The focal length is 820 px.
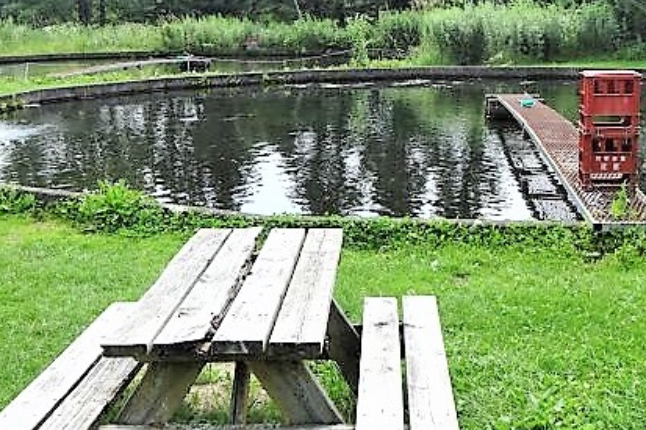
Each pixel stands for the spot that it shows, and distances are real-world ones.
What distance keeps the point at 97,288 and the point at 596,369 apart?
8.10ft

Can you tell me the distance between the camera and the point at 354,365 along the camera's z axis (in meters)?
2.84

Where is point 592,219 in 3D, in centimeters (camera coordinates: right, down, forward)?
(186, 3, 553)

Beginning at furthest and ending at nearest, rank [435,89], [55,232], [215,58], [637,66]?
[215,58]
[637,66]
[435,89]
[55,232]

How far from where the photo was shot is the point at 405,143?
9.92 metres

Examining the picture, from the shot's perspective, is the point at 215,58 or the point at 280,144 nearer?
the point at 280,144

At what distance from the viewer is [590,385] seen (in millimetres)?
2817

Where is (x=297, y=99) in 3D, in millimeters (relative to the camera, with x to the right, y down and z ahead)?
(-441, -2092, 14697)

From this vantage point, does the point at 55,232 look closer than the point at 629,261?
No

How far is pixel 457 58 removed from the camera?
19521 millimetres

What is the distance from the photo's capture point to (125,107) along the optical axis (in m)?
14.0

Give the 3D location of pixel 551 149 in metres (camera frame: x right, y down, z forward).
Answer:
(2.44, -0.70, 8.53)

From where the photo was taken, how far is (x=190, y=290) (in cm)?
238

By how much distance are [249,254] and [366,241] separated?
249cm

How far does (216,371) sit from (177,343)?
1.17 m

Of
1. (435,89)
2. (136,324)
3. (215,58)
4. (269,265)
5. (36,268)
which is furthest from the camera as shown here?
(215,58)

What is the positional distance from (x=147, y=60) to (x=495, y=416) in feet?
66.6

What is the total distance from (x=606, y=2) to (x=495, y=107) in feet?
38.1

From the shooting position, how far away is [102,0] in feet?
121

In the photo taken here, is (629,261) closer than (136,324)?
No

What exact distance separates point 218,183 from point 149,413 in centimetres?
595

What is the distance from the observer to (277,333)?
6.65 ft

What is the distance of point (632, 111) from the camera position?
254 inches
